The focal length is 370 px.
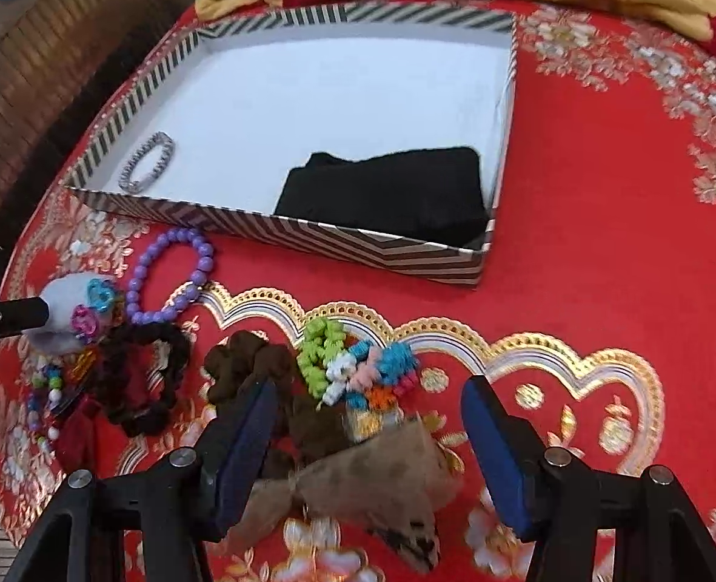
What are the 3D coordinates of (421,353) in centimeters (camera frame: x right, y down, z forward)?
(2.9, 2.9, 16.8)

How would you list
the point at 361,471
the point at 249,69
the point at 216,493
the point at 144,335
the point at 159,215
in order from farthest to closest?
the point at 249,69, the point at 159,215, the point at 144,335, the point at 361,471, the point at 216,493

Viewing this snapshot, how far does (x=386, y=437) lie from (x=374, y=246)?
8.0 centimetres

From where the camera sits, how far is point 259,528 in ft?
0.414

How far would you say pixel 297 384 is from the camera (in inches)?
6.38

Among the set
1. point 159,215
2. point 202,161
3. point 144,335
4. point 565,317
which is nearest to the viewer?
point 565,317

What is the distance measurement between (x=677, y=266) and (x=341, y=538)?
0.733 ft

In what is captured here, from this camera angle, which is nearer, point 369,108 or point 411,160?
point 411,160

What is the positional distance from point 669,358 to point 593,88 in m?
0.206

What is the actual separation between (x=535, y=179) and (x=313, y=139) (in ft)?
0.474

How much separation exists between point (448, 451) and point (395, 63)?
272 mm

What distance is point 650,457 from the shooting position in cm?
12.2

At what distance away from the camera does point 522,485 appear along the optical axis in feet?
0.220

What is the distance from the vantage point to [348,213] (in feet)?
0.557

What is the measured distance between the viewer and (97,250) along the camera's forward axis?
0.249m

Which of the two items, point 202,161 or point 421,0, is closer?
point 202,161

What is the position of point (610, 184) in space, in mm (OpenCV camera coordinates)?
(151, -64, 181)

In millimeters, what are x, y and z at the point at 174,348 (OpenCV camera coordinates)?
(-100, 31, 184)

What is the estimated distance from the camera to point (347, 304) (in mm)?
185

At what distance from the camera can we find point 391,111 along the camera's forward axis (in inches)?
9.15

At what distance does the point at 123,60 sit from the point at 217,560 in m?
0.718

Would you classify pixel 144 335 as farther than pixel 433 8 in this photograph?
No

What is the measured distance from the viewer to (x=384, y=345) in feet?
0.568
